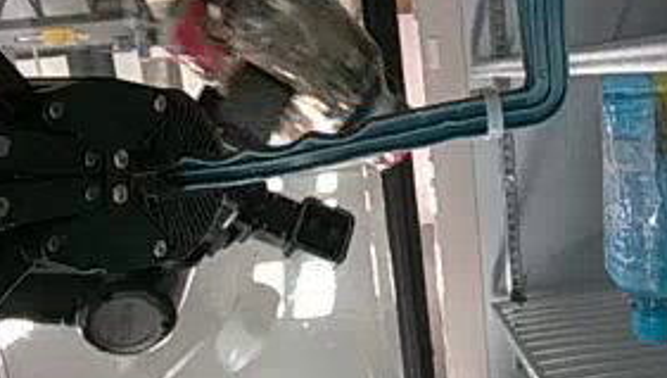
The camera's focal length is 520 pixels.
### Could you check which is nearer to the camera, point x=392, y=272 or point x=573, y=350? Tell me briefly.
Between point x=392, y=272 and point x=573, y=350, the lens is nearest to point x=573, y=350.

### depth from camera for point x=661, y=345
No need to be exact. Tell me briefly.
The distance from the camera to point x=661, y=345 is 475 mm.

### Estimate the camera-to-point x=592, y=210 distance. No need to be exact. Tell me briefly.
Point x=592, y=210 has a depth from the camera of 613 mm.

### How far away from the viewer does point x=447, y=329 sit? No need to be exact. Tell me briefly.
Point x=447, y=329 has a depth from the camera of 643 mm.

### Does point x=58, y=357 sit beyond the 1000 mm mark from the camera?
no

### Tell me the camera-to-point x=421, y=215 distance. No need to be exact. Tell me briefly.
The range from the camera to point x=421, y=215 is 636 mm.

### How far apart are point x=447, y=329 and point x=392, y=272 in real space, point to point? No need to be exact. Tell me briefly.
The actual distance between point x=447, y=329 and point x=392, y=272 is close to 101 mm.

